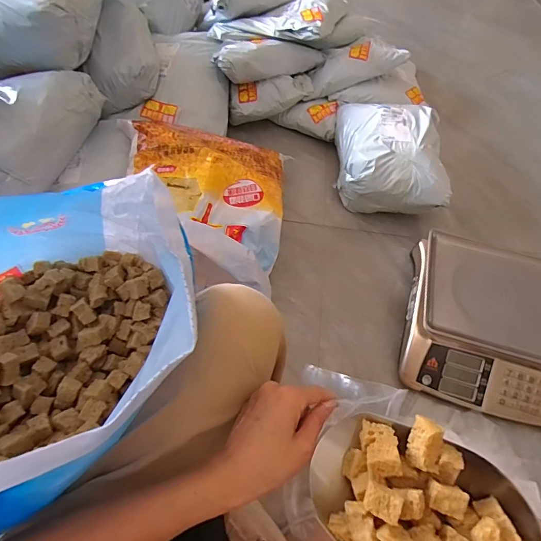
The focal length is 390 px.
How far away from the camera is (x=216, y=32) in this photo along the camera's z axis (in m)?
0.991

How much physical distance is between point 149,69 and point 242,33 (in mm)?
299

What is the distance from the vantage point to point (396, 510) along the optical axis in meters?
0.294

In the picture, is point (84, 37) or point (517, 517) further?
point (84, 37)

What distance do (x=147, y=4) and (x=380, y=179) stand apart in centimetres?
77.9

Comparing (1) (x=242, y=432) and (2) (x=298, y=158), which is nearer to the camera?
(1) (x=242, y=432)

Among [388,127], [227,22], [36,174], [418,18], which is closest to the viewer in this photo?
[36,174]

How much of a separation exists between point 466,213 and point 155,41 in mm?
982

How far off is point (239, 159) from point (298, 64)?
394 mm

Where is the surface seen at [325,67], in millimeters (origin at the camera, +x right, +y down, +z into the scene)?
(152, -564, 1029)

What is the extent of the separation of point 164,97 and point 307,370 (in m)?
0.765

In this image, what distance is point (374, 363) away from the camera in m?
0.841

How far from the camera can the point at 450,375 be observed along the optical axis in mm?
808

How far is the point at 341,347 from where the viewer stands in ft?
2.795

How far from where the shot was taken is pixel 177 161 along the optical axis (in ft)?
2.502

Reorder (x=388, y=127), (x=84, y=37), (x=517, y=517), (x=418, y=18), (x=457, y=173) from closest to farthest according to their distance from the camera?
(x=517, y=517) → (x=84, y=37) → (x=388, y=127) → (x=457, y=173) → (x=418, y=18)

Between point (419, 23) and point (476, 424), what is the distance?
1.487m

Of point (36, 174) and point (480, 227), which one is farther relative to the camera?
point (480, 227)

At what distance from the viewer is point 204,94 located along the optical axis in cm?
97.7

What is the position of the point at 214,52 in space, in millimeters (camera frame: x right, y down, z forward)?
(-148, -576, 966)

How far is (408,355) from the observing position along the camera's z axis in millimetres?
814

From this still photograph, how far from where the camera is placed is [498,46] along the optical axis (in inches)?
55.20

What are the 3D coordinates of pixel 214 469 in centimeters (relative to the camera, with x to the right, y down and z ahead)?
(-4.6, 15.9, 32.9)
